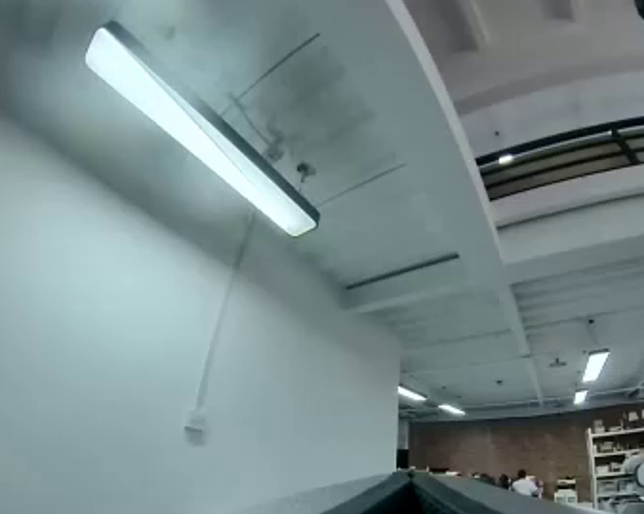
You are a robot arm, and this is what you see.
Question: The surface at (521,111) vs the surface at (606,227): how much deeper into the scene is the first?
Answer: 5.8 ft

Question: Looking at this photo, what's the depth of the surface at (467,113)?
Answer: 10.6 ft

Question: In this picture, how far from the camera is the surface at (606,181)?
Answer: 4.0 ft

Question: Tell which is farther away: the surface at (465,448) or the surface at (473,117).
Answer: The surface at (465,448)

